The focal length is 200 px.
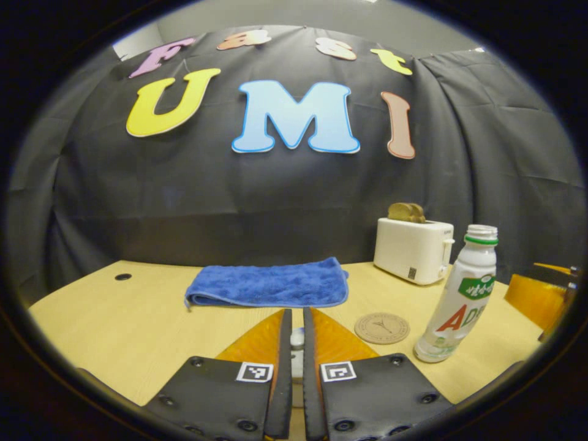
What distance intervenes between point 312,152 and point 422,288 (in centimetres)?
54.0

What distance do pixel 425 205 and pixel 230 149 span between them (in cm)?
72.1

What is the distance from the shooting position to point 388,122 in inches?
24.27

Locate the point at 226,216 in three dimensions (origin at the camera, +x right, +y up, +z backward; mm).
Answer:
(-195, 14, -553)

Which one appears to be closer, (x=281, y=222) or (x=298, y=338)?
(x=298, y=338)

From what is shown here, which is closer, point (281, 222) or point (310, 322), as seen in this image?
point (310, 322)

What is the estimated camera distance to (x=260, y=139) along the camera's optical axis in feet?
1.819

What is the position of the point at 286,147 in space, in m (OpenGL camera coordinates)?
(-0.022, 0.251, -0.568)

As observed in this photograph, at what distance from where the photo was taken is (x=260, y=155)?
1.830ft

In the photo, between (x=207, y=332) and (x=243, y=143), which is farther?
(x=243, y=143)

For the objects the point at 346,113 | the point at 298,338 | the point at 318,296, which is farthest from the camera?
the point at 346,113

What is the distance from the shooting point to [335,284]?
1.361ft

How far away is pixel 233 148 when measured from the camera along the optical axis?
544mm

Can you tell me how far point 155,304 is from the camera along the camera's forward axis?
30.4 centimetres

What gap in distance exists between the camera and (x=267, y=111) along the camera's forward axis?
556 mm

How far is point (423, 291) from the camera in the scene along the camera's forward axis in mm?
376

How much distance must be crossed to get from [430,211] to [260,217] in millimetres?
631

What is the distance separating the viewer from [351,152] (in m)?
0.593

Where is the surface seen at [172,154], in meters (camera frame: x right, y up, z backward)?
(-0.380, 0.237, -0.502)

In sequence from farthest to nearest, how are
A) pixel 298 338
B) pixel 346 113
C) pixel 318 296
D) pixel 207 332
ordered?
pixel 346 113 → pixel 318 296 → pixel 207 332 → pixel 298 338

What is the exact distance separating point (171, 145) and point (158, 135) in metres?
0.073

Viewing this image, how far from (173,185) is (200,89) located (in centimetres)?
40.1

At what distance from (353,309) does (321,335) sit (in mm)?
295
